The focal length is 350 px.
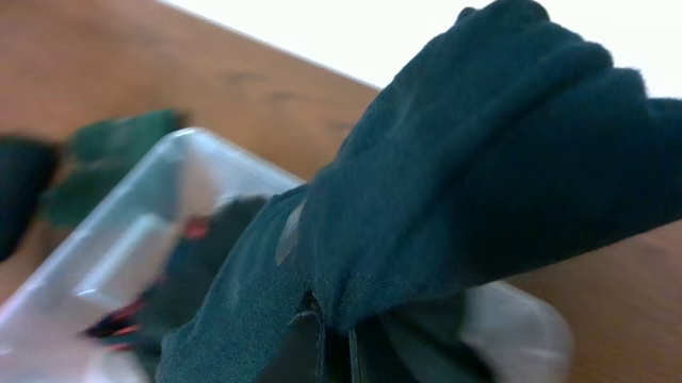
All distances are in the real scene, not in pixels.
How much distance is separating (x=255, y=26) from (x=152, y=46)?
0.187 m

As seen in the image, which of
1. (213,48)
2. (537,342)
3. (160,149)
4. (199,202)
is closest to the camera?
(537,342)

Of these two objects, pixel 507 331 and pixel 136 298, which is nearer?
pixel 507 331

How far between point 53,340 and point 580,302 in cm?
53.0

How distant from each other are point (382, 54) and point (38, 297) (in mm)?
460

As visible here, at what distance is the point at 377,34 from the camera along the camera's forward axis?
0.458m

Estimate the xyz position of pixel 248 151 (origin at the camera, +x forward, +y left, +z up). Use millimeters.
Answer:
(491, 126, 54)

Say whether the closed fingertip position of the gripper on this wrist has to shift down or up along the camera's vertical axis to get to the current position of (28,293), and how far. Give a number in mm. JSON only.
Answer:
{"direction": "down", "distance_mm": 47}

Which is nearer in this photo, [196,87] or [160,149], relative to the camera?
[160,149]

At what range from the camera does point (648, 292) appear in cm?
38.7

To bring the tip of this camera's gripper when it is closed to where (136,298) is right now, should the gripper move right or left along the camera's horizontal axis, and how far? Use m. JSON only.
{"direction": "left", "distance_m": 0.195}

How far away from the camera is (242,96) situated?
53.8 centimetres

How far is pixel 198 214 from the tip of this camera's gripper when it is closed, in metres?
0.331

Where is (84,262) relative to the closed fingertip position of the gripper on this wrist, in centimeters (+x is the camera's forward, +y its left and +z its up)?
(20.6, 22.3, -2.9)

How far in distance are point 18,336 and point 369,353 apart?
13.67 inches

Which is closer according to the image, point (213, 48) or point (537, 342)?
point (537, 342)

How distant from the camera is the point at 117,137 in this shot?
446 millimetres

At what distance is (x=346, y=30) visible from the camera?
1.578 feet

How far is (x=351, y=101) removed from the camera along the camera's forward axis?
1.722 feet

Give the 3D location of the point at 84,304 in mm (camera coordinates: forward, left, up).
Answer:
(312, 231, -105)

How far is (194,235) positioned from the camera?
350 millimetres

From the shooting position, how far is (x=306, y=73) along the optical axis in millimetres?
553

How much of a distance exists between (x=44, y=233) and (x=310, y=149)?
0.365 metres

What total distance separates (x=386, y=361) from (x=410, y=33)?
0.440 meters

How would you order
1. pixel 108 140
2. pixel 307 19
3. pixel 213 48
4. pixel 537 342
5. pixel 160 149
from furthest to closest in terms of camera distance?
pixel 213 48 → pixel 307 19 → pixel 108 140 → pixel 160 149 → pixel 537 342

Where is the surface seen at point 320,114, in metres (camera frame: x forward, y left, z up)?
(0.517, 0.026, 0.113)

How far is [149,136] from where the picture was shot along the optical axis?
455 millimetres
